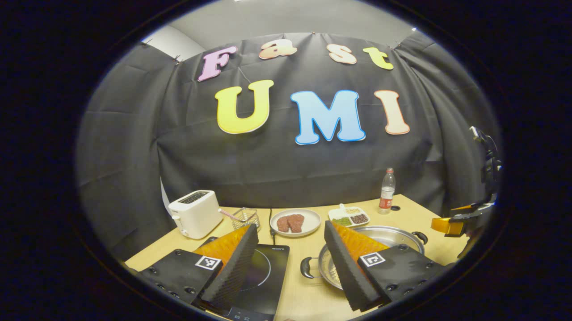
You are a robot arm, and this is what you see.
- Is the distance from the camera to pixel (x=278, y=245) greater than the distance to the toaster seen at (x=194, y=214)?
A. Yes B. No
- B. No
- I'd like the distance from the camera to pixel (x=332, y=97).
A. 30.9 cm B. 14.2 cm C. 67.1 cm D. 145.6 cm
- C. 67.1 cm
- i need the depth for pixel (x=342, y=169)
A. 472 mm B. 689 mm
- B. 689 mm
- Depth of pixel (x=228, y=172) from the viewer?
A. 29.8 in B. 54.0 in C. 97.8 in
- A. 29.8 in
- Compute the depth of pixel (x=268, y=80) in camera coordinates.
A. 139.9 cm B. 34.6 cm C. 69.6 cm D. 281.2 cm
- C. 69.6 cm
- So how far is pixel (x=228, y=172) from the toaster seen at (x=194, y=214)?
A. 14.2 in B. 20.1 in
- A. 14.2 in
